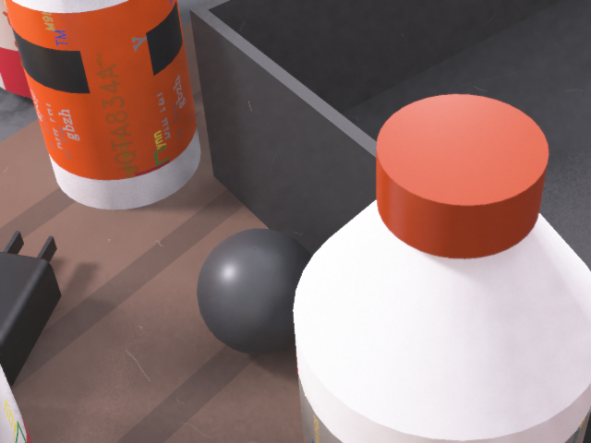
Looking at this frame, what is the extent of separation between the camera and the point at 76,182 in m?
0.377

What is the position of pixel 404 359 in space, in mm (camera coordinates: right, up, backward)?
(20, -25, -187)

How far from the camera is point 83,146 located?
36.1 cm

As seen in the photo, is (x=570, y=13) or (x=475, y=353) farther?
(x=570, y=13)

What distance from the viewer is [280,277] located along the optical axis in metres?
0.304

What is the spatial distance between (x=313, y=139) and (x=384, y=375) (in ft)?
0.429

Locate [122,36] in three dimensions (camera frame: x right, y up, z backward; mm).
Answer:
(-56, 60, -331)

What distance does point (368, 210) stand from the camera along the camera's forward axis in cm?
20.1

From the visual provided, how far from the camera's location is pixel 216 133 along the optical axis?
0.370m

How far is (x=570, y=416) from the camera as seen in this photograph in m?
0.196

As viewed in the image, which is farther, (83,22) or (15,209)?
(15,209)

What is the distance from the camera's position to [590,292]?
203 millimetres

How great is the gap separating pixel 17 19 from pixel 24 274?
0.083 m

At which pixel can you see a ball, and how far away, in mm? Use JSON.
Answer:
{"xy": [252, 290], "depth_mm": 303}

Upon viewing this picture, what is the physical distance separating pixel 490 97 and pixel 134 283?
0.164 meters

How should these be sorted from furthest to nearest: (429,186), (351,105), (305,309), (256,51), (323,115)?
(351,105), (256,51), (323,115), (305,309), (429,186)

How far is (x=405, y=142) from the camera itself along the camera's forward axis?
18.1 centimetres

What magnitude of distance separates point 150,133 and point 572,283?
0.659ft
